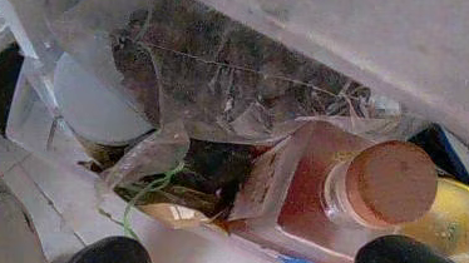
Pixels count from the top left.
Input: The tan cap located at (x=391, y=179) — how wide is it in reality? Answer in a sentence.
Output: It's about 34 mm across.
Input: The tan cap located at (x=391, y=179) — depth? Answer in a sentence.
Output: The camera is 189 mm from the tan cap located at (x=391, y=179).
